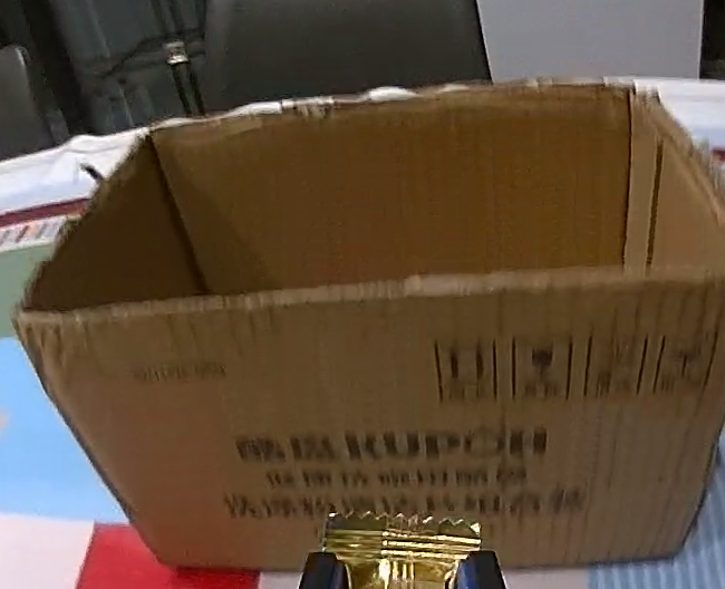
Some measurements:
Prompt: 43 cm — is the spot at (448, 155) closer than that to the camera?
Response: Yes

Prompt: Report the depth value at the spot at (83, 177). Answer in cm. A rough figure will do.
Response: Maybe 66 cm.

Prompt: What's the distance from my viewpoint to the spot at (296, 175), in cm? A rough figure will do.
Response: Looks like 32 cm.

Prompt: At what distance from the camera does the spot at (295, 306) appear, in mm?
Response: It's 185 mm away.

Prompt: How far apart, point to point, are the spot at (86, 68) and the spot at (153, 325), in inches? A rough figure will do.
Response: Approximately 67 in.

